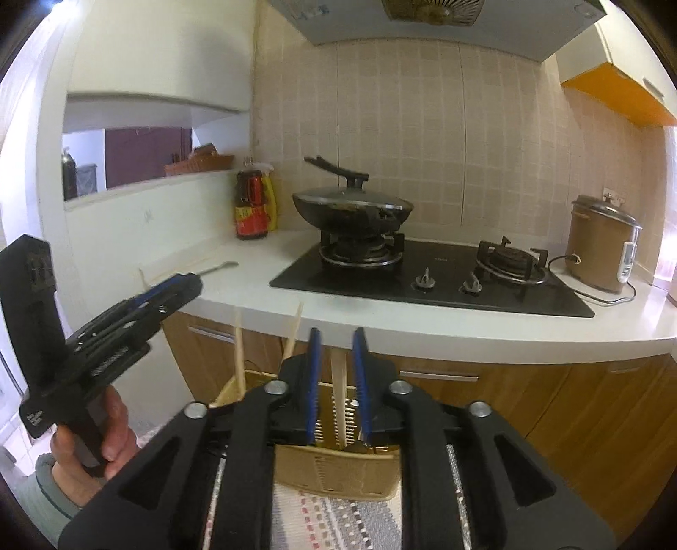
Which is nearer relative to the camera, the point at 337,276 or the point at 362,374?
the point at 362,374

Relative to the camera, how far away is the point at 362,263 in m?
0.607

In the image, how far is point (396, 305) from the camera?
1.465ft

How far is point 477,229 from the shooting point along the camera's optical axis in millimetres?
822

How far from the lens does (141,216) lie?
1.645ft

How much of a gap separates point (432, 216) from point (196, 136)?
3.481 feet

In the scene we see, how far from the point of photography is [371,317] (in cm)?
41.3

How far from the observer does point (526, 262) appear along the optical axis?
20.54 inches

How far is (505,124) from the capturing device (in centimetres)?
64.6

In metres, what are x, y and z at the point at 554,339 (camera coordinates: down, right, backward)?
(0.107, 0.361, -0.312)

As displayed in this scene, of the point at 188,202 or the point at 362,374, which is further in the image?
the point at 188,202

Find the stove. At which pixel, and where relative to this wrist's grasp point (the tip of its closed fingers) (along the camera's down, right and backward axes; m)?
[432,284], offset (-0.020, 0.181, -0.349)

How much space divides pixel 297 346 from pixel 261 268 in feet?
0.805

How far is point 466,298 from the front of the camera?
45.0 cm

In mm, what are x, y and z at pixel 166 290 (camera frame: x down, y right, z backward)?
(10, -119, -153)

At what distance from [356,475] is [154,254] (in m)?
0.666

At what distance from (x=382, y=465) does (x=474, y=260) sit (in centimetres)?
60.7

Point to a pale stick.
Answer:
(339, 402)

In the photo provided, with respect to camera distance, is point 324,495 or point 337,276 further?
point 337,276

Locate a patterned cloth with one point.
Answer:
(339,521)
